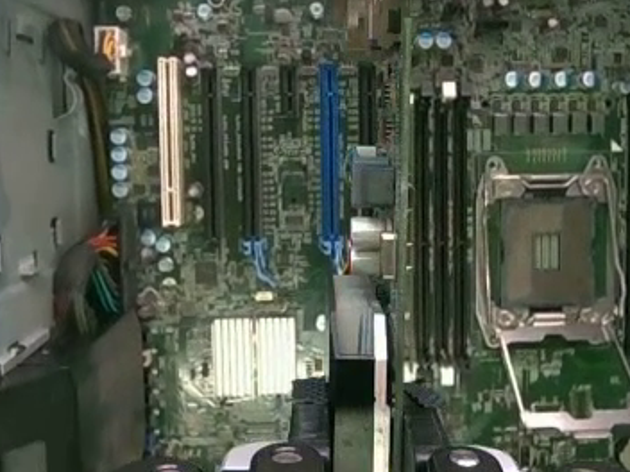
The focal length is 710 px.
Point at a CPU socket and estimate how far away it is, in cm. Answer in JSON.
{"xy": [548, 263], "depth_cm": 37.9}
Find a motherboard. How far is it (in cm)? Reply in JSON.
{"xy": [500, 161], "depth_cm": 37.5}
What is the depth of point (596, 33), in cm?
37.3
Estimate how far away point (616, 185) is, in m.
0.378
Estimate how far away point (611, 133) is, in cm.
37.6
